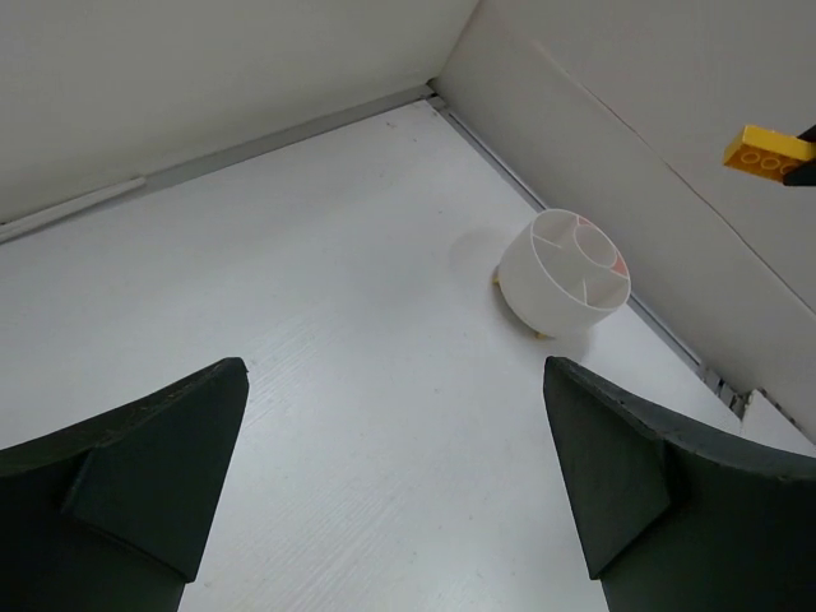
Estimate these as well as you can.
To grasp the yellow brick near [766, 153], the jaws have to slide right.
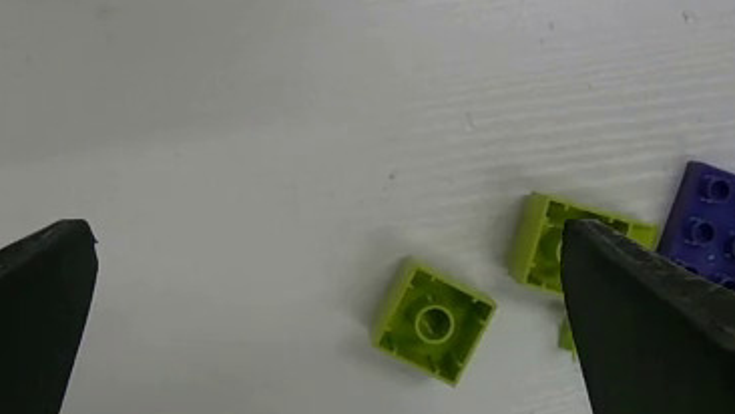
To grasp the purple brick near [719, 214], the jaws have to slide right.
